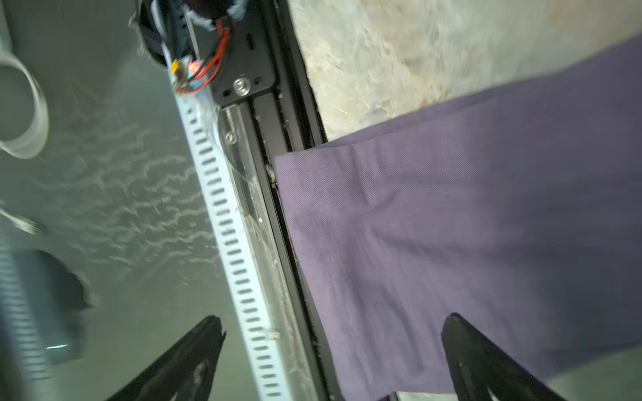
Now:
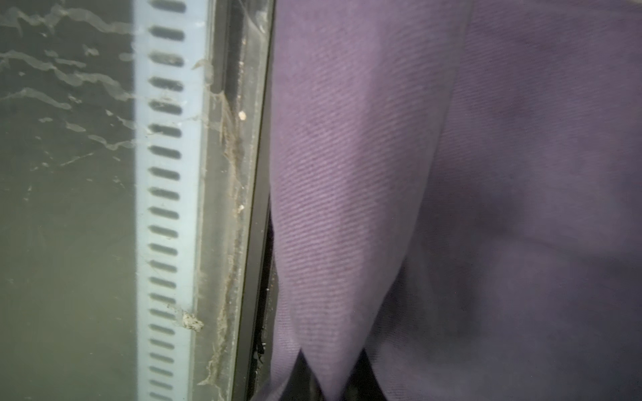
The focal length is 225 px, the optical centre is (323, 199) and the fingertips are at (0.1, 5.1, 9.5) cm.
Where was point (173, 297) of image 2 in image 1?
[260, 326]
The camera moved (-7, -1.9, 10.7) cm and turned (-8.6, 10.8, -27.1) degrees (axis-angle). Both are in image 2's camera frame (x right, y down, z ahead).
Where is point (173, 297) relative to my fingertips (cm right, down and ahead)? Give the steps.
Same point in image 1: (260, 326)
Lens distortion: small, but non-square pixels can throw off triangulation
Depth by eye ≈ 14.3 cm
Right of the camera ≈ -9.6 cm
Down from the camera ≈ 5.9 cm
Offset = (right, down, depth) - fingertips = (-9.6, 5.9, 14.3) - (0.1, 5.1, 9.5) = (-9.7, 0.8, 4.8) cm
Is that point where the fingertips would close? no
